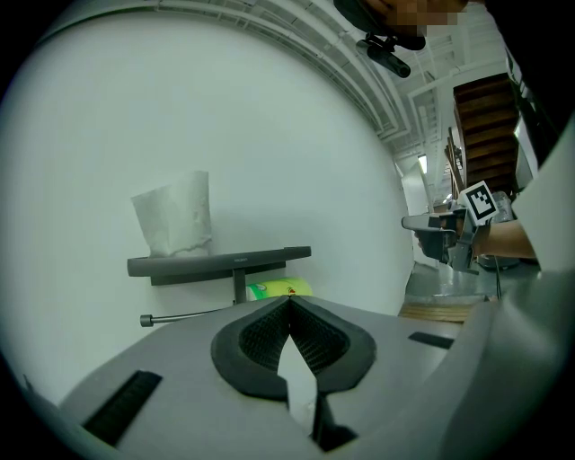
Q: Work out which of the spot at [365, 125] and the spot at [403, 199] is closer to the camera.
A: the spot at [365, 125]
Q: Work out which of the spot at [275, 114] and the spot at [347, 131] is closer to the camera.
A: the spot at [275, 114]
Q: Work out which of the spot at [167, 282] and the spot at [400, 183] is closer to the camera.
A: the spot at [167, 282]
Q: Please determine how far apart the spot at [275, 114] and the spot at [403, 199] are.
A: 259.2 centimeters
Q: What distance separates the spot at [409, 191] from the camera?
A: 253.5 centimeters
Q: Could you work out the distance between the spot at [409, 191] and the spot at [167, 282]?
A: 400.3 centimeters
